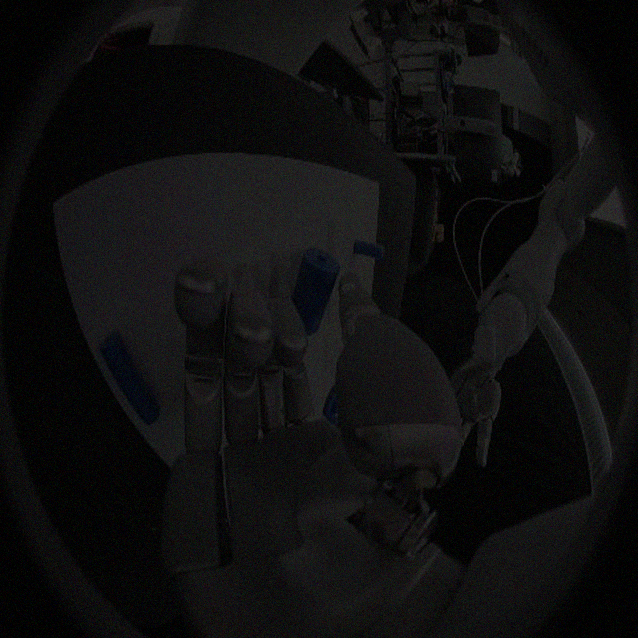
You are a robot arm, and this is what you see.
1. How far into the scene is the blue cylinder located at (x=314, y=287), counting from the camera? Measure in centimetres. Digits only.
14.7
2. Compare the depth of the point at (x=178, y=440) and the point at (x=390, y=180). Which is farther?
point at (x=390, y=180)
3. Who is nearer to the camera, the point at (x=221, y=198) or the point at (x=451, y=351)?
point at (x=221, y=198)
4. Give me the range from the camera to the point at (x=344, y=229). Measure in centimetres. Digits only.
22.1
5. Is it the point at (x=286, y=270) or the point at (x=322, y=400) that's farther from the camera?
point at (x=322, y=400)
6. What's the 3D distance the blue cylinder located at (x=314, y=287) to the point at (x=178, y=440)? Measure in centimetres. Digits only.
15.9
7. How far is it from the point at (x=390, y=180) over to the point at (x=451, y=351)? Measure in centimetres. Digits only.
143.5
